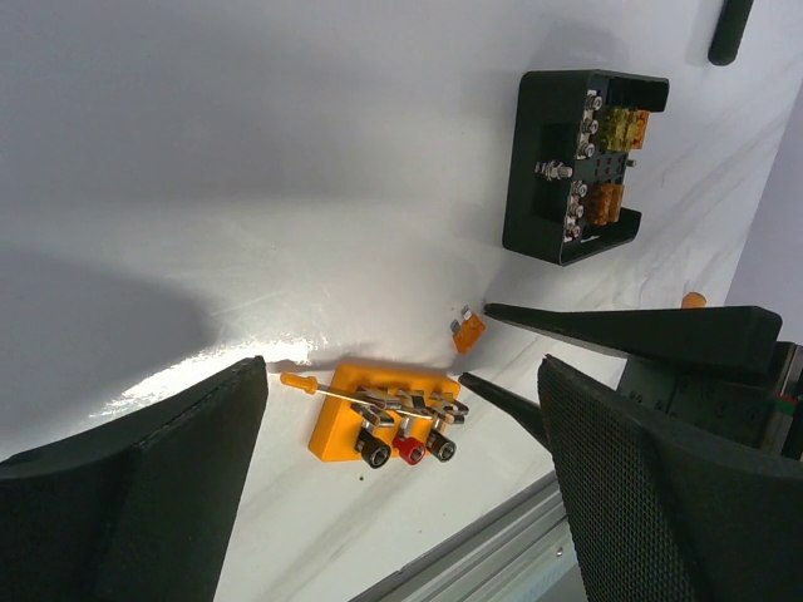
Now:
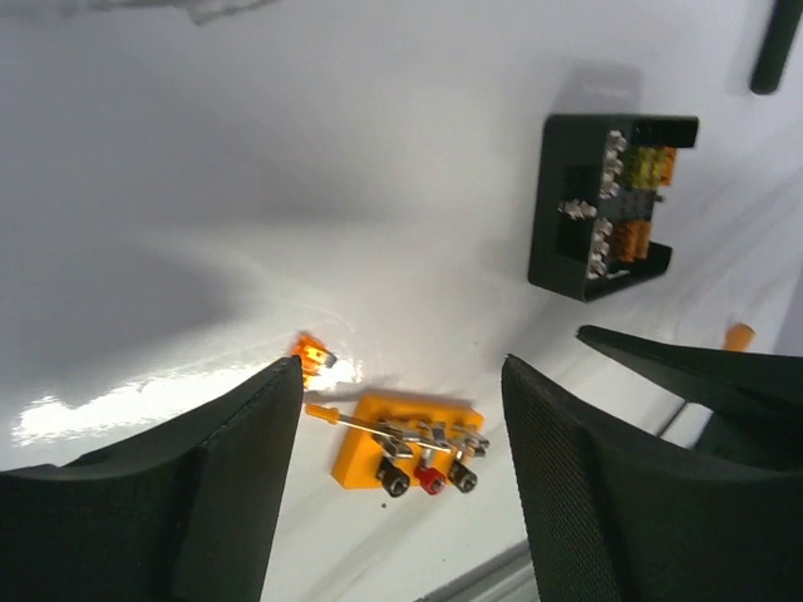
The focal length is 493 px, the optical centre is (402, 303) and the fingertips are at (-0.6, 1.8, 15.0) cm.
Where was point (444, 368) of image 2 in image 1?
[421, 335]
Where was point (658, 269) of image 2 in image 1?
[627, 233]
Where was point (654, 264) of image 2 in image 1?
[624, 228]
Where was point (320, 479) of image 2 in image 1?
[297, 453]
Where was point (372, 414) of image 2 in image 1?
[350, 383]
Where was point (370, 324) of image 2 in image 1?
[346, 291]
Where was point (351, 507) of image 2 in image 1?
[329, 481]
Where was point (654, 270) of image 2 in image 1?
[624, 235]
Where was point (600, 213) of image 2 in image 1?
[575, 175]
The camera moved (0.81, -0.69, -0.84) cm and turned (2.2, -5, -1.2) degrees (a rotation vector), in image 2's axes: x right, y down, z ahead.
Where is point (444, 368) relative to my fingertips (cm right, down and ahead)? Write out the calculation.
Same point in image 1: (421, 335)
Lens distortion: small
Without the rotation = (421, 335) rotated by (-2.2, 5, 1.2) degrees = (464, 355)
Disparity in x = 464 - 444 = 20 px
Pixels from centre = 464 - 402 = 62 px
Depth = (focal length * move right - pixels from centre * move ahead) / disparity = (493 * 0.81 - 62 * (-0.84)) / 20 = (399.33 - (-52.08)) / 20 = 451.41 / 20 = 22.6 cm
Right of the camera = (x - centre x) * depth / focal length = (444 - 402) * 22.6 / 493 = 1.9 cm
Down from the camera = (y - centre y) * depth / focal length = (368 - 303) * 22.6 / 493 = 3.0 cm
Offset = (right, down, depth) - fingertips = (1.9, 3.0, 22.6) - (-0.6, 1.8, 15.0) = (2.5, 1.2, 7.6) cm
Between the fingers? no
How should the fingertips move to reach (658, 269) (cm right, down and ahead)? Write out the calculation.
Same point in image 1: (627, 233)
Lens distortion: small
Without the rotation = (627, 233) rotated by (-2.2, 5, 1.2) degrees = (681, 255)
Disparity in x = 681 - 658 = 23 px
Pixels from centre = 681 - 402 = 279 px
Depth = (focal length * move right - pixels from centre * move ahead) / disparity = (493 * 0.81 - 279 * (-0.84)) / 23 = (399.33 - (-234.36)) / 23 = 633.69 / 23 = 27.6 cm
Right of the camera = (x - centre x) * depth / focal length = (658 - 402) * 27.6 / 493 = 14.3 cm
Down from the camera = (y - centre y) * depth / focal length = (269 - 303) * 27.6 / 493 = -1.9 cm
Offset = (right, down, depth) - fingertips = (14.3, -1.9, 27.6) - (-0.6, 1.8, 15.0) = (14.9, -3.7, 12.6) cm
Between the fingers? no
